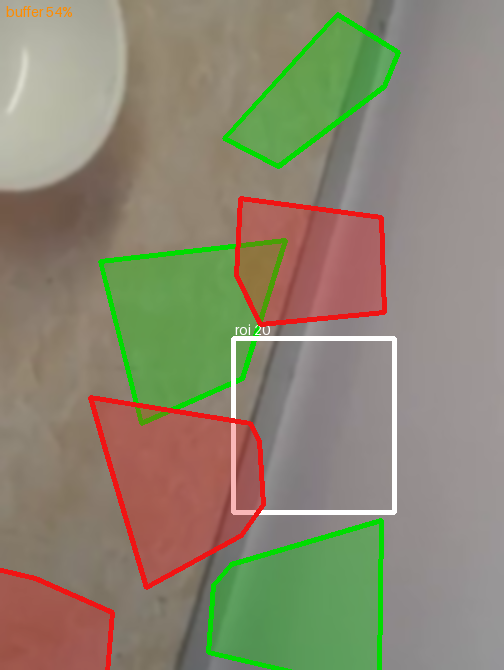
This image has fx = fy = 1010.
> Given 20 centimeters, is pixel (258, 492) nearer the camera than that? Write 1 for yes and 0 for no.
0
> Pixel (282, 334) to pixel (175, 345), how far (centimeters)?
About 8.3 centimeters, straight-line.
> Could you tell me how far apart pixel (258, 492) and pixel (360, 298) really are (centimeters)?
About 12.1 centimeters apart.
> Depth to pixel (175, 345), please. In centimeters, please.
49.7 centimeters.
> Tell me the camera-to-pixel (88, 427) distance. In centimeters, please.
Approximately 45.9 centimeters.
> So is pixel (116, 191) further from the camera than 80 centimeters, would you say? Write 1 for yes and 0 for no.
0
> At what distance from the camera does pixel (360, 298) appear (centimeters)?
Close to 56.3 centimeters.
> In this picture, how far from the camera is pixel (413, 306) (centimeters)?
About 53.6 centimeters from the camera.
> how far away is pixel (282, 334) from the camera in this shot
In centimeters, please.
About 55.9 centimeters from the camera.
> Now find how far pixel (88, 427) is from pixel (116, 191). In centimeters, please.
The distance is about 11.1 centimeters.
